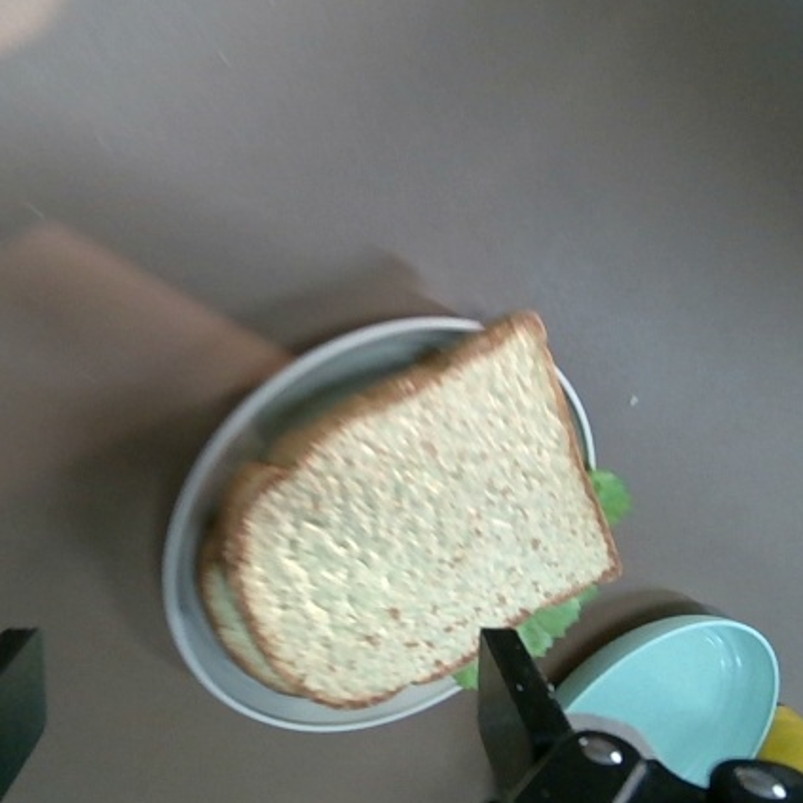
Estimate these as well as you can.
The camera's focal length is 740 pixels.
Does a 8 cm opening suffice to grasp the sandwich across its width?
1. No
2. Yes
1
Depth of the beige plate from the viewer?
1. 28.6 cm
2. 15.2 cm
1
